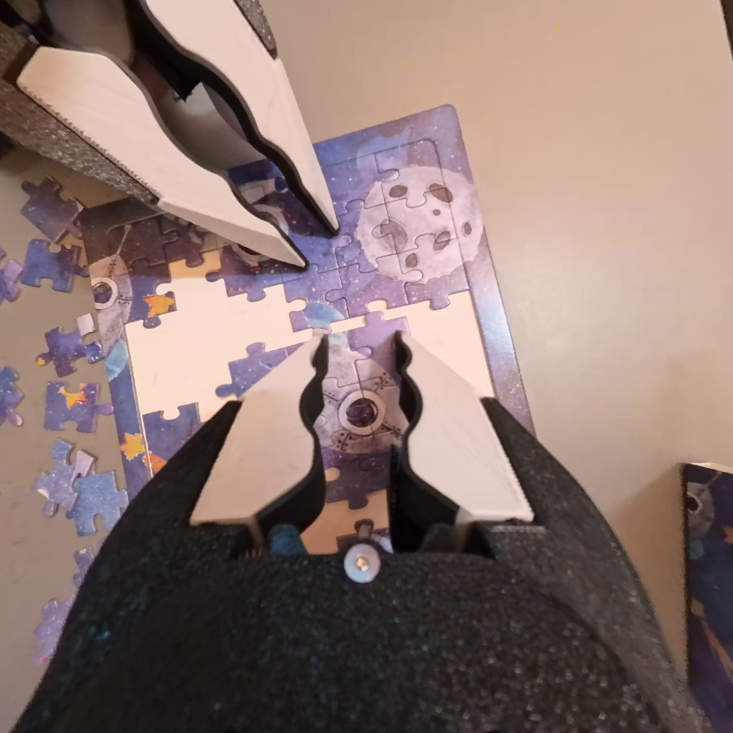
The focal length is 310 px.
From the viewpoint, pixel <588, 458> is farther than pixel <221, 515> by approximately 3 inches.
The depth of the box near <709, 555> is 5 inches.
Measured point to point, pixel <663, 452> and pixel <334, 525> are 6 inches apart.
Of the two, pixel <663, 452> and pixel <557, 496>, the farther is pixel <663, 452>.
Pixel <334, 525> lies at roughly 6 inches from the camera.
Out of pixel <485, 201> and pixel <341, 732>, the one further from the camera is pixel <485, 201>.
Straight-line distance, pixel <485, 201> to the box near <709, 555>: 7 inches.
